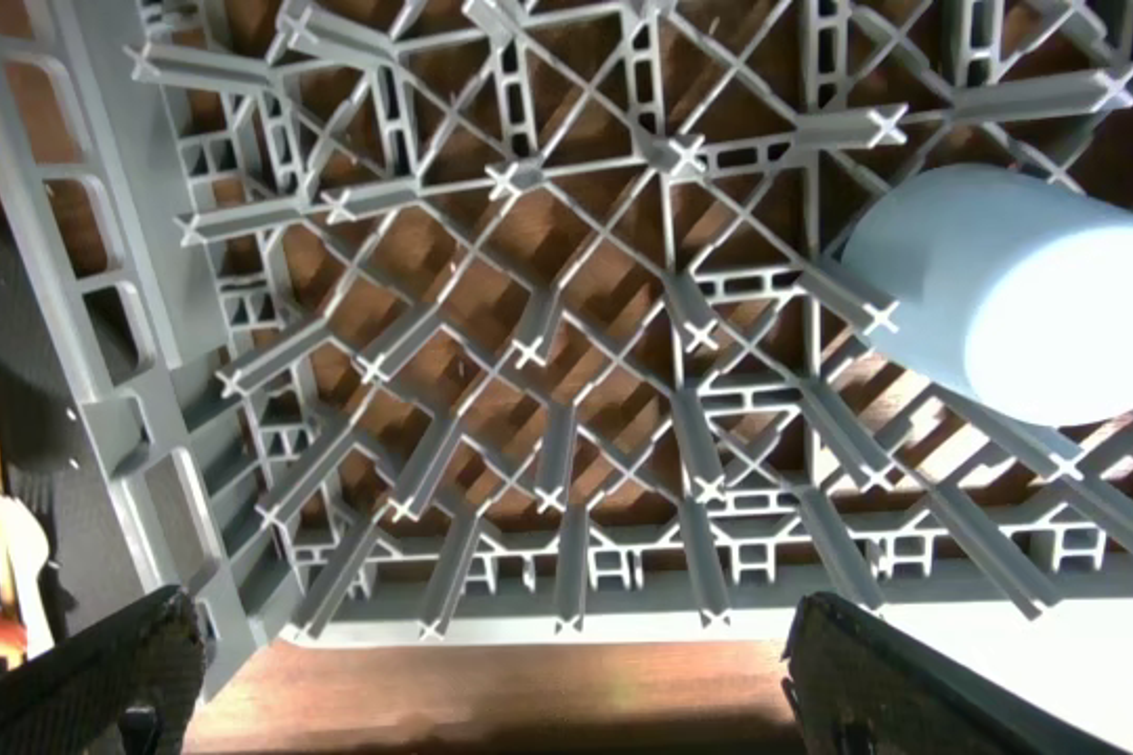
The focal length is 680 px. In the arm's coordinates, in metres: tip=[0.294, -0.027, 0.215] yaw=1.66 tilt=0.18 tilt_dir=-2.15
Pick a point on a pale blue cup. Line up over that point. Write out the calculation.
Pale blue cup: pixel (1027, 294)
Going straight down, the gripper lands at: (568, 306)
Offset right in the picture ~ 0.125 m
Offset up in the picture ~ 0.028 m
Picture right, in the arm's axes = (cos(yaw), sin(yaw)) = (cos(1.66), sin(1.66)) = (-0.089, 0.996)
Picture up, in the arm's axes = (-sin(yaw), cos(yaw)) = (-0.996, -0.089)
Move = offset right * picture right + offset up * picture up = 0.125 * (-0.089, 0.996) + 0.028 * (-0.996, -0.089) = (-0.039, 0.122) m
Goal = tip + move = (0.294, -0.027) + (-0.039, 0.122) = (0.255, 0.095) m
Length of the move = sqrt((-0.039)**2 + 0.122**2) = 0.128 m
Already lined up (within 0.02 m)? 0.128 >= 0.02, so no
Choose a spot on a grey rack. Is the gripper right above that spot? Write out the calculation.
Grey rack: pixel (523, 315)
Going straight down, the gripper lands at: (568, 306)
Offset right in the picture ~ -0.018 m
Offset up in the picture ~ -0.003 m
Picture right, in the arm's axes = (cos(yaw), sin(yaw)) = (cos(1.66), sin(1.66)) = (-0.089, 0.996)
Picture up, in the arm's axes = (-sin(yaw), cos(yaw)) = (-0.996, -0.089)
Move = offset right * picture right + offset up * picture up = -0.018 * (-0.089, 0.996) + (-0.003) * (-0.996, -0.089) = (0.005, -0.018) m
Goal = tip + move = (0.294, -0.027) + (0.005, -0.018) = (0.299, -0.045) m
Length of the move = sqrt(0.005**2 + (-0.018)**2) = 0.019 m
Lined up (within 0.02 m)? 0.019 < 0.02, so yes
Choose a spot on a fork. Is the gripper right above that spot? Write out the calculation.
Fork: pixel (17, 550)
Going straight down, the gripper lands at: (568, 306)
Offset right in the picture ~ -0.315 m
Offset up in the picture ~ -0.158 m
Picture right, in the arm's axes = (cos(yaw), sin(yaw)) = (cos(1.66), sin(1.66)) = (-0.089, 0.996)
Picture up, in the arm's axes = (-sin(yaw), cos(yaw)) = (-0.996, -0.089)
Move = offset right * picture right + offset up * picture up = -0.315 * (-0.089, 0.996) + (-0.158) * (-0.996, -0.089) = (0.185, -0.300) m
Goal = tip + move = (0.294, -0.027) + (0.185, -0.300) = (0.479, -0.327) m
Length of the move = sqrt(0.185**2 + (-0.300)**2) = 0.352 m
Lined up (within 0.02 m)? 0.352 >= 0.02, so no
